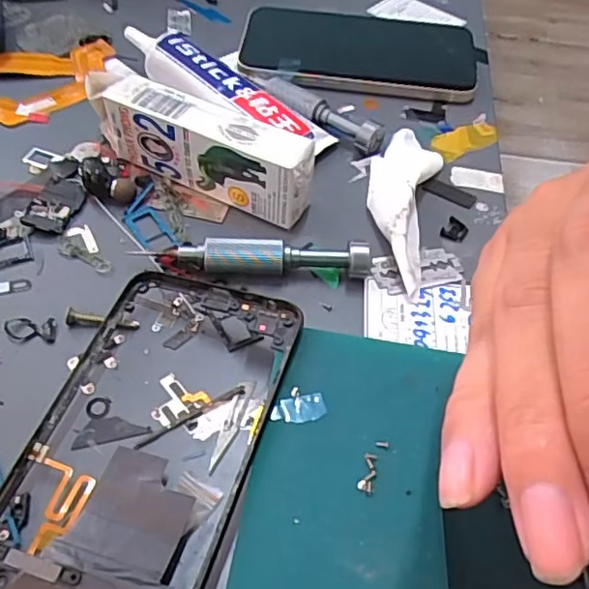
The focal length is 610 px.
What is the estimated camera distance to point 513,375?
0.13 meters

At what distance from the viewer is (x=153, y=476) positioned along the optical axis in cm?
20.7

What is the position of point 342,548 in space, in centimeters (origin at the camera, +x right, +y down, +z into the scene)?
(1.5, 7.9, 18.8)

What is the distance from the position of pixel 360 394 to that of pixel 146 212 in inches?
5.58

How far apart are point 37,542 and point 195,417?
67 millimetres

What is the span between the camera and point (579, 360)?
0.387 feet

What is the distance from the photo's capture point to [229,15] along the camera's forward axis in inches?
16.60

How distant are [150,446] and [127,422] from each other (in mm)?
14

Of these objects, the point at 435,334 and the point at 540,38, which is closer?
the point at 435,334

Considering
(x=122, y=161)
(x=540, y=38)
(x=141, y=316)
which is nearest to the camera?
(x=141, y=316)

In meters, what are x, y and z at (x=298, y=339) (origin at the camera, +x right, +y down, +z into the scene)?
(0.001, 0.017, 0.234)

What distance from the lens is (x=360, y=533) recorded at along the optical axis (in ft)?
0.63

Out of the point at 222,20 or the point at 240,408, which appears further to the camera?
the point at 222,20

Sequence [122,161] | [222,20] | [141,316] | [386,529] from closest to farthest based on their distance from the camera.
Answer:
[386,529] < [141,316] < [122,161] < [222,20]

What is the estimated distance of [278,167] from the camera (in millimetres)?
269

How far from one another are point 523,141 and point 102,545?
1.58m

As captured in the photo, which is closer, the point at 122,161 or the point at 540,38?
the point at 122,161

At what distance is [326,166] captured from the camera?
32.6cm

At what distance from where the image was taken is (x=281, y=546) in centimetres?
18.7

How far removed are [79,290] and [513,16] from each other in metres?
2.14

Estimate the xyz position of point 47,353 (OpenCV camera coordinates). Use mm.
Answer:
(-100, 24, 245)

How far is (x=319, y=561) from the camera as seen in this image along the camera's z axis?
0.19 m

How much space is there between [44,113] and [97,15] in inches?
4.51
